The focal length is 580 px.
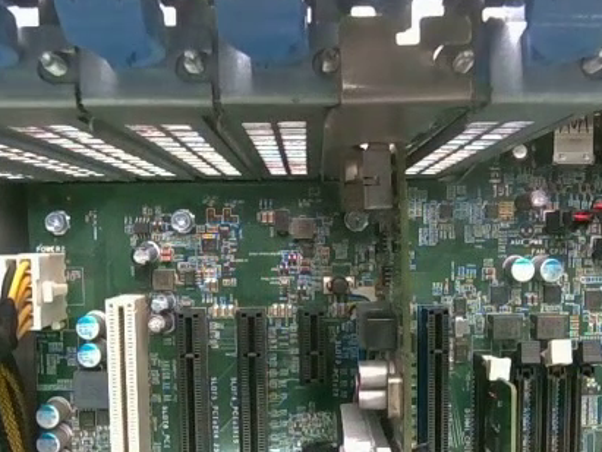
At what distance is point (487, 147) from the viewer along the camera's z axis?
131mm

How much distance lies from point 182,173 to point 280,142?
2.53 inches

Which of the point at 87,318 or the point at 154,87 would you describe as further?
the point at 87,318

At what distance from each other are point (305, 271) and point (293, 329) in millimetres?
20

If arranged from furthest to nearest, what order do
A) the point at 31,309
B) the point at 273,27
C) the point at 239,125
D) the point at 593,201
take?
1. the point at 593,201
2. the point at 31,309
3. the point at 239,125
4. the point at 273,27

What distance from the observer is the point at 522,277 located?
0.188m

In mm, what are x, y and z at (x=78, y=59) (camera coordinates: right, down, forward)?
(-33, -24, 89)

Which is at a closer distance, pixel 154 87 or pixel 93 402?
pixel 154 87

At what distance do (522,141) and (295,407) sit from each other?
0.119 meters

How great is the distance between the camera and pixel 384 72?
89mm

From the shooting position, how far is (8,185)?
195mm

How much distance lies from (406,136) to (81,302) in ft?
0.435

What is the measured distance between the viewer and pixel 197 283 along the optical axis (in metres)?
0.197

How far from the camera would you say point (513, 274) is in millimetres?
189

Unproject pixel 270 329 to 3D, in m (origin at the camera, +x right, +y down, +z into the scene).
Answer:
(-0.010, 0.036, 0.195)

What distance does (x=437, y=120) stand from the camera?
10.2 centimetres

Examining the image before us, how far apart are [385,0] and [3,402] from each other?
167 mm

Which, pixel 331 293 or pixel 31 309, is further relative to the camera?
pixel 331 293

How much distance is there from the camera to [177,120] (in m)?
0.101

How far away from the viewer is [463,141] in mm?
120

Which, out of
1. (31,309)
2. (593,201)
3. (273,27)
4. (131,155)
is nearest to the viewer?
(273,27)

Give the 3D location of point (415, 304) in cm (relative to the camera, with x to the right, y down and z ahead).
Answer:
(3.9, 2.7, 19.5)

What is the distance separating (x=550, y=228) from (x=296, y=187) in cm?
8.8
